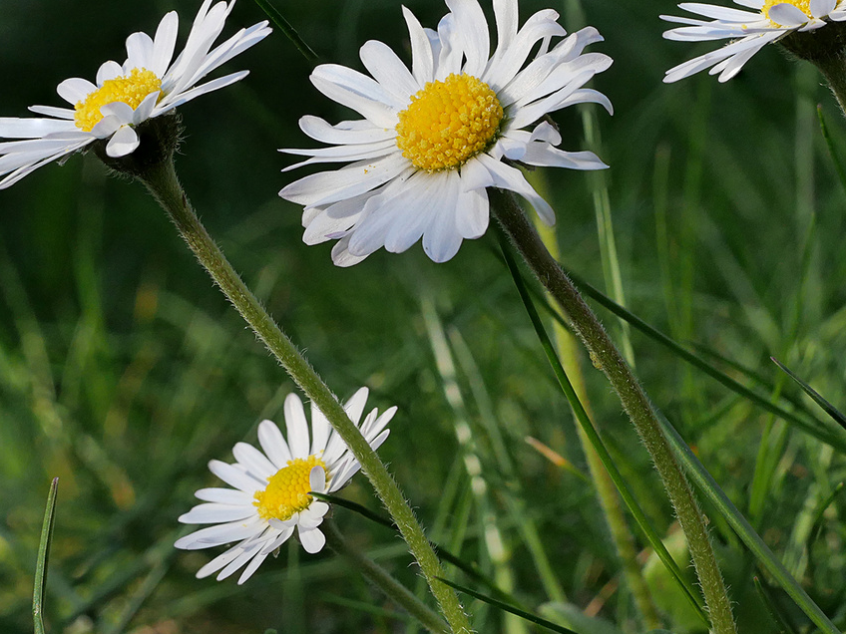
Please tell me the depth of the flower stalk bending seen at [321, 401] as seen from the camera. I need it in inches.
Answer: The depth is 4.9 inches.
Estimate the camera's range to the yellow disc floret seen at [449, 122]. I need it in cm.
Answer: It's 12.4 centimetres away.
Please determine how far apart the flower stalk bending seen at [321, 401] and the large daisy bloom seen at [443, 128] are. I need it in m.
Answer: Straight line: 0.021 metres.
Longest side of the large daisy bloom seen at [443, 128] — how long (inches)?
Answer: I'd put the large daisy bloom seen at [443, 128] at 1.0 inches.
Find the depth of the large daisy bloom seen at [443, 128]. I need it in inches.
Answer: 4.9 inches.
